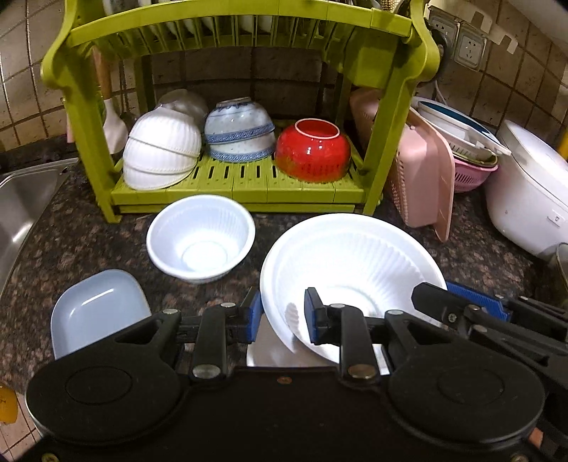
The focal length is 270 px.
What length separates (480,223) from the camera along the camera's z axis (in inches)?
17.80

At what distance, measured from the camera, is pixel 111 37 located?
8.53 inches

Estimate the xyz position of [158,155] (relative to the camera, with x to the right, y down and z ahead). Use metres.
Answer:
(-0.174, -0.103, 0.322)

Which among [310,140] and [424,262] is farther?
[310,140]

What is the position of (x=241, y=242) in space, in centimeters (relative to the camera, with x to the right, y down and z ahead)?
(-5.7, 1.4, 33.3)

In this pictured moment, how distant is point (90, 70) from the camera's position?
0.746ft

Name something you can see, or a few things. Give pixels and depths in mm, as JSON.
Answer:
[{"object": "white bowl", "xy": [350, 263], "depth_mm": 204}]

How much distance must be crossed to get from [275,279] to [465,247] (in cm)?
40.6

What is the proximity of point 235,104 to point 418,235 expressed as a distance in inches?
14.52

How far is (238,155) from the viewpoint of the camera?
15.83 inches

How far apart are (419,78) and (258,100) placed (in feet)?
1.313

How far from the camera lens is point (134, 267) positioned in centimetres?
31.8

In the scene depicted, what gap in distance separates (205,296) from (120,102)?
0.521 m

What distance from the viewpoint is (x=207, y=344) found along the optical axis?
7.2 centimetres

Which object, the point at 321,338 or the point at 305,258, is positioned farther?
the point at 305,258

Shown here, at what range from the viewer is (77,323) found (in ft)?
0.760

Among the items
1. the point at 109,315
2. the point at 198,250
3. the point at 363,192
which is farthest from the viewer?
the point at 363,192

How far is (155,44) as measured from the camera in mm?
260
